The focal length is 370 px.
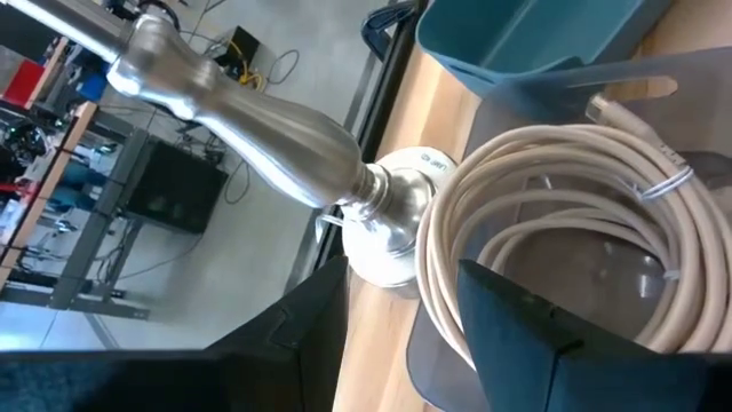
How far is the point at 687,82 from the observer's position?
18.0 cm

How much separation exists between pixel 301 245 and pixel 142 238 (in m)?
1.91

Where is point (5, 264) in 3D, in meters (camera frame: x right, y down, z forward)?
(-2.059, 0.313, 2.076)

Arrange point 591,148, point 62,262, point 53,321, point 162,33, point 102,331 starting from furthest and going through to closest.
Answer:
point 53,321 → point 102,331 → point 62,262 → point 591,148 → point 162,33

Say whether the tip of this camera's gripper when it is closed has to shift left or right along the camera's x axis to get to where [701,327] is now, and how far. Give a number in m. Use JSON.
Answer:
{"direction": "right", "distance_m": 0.117}

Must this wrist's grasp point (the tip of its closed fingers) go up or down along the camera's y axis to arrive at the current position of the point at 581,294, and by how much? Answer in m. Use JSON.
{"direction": "down", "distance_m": 0.036}

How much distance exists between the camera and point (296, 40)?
2.77 m

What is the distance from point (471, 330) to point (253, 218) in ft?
7.54

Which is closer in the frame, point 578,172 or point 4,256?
point 578,172

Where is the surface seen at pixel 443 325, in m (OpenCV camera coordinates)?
(0.032, 0.050, 0.158)

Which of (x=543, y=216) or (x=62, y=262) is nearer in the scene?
(x=543, y=216)

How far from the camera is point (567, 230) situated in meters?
0.25

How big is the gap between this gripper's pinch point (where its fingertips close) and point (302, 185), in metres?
0.14

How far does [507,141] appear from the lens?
0.644ft

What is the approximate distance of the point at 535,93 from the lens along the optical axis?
9.25 inches

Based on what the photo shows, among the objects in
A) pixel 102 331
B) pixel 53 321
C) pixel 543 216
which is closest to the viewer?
pixel 543 216

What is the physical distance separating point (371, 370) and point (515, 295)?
10.46 inches

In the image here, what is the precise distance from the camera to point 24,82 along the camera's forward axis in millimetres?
3066

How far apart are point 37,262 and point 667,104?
3.39m

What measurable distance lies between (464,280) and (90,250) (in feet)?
9.46

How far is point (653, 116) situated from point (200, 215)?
8.788ft

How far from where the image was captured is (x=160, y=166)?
2.38m

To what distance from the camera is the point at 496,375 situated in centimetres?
8.0

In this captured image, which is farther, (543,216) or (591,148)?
(543,216)

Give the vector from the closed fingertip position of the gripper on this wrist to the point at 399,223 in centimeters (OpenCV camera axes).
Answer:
(1.4, -0.8, 18.1)

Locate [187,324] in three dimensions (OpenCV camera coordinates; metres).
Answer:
(-1.148, 0.723, 2.317)

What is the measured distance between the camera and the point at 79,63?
2734 mm
